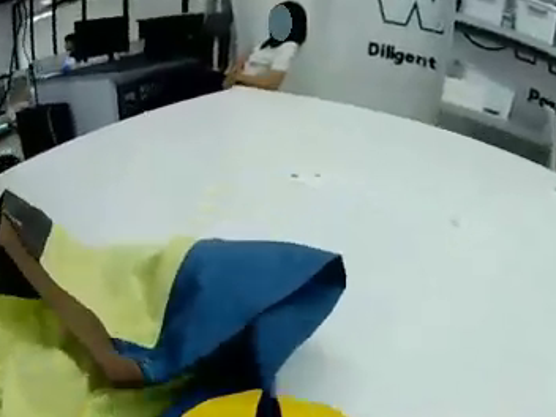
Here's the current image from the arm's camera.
The depth of the point at (119, 169) is 461mm.
In camera coordinates, the point at (138, 24) has a depth of 3212mm.
When the yellow cloth at pixel (8, 383) and the point at (370, 100) are compared by camera distance, the farther is the point at (370, 100).
Seen from the camera, the point at (542, 329) lies at a depth of 234mm.
The distance from the camera to the point at (466, 155) comes out to 678mm.
The actual distance between the point at (422, 82) and the yellow cloth at pixel (8, 383) is close to 2644mm.
The depth of the point at (422, 82) is 2213mm.
